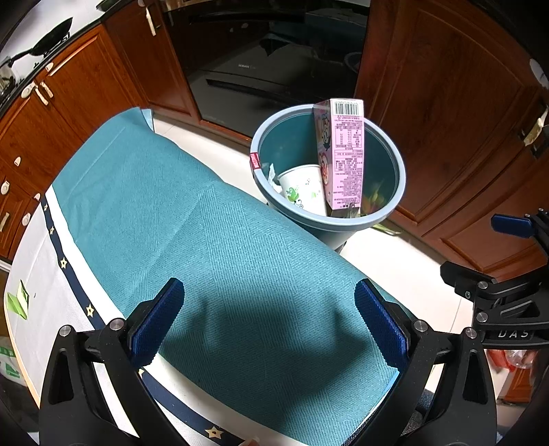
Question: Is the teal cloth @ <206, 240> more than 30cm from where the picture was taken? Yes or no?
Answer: no

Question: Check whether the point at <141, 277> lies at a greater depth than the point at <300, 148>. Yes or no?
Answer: no

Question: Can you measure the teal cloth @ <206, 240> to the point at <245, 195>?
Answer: ~5.7cm

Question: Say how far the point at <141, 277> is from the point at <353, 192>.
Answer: Estimated: 27.8cm.

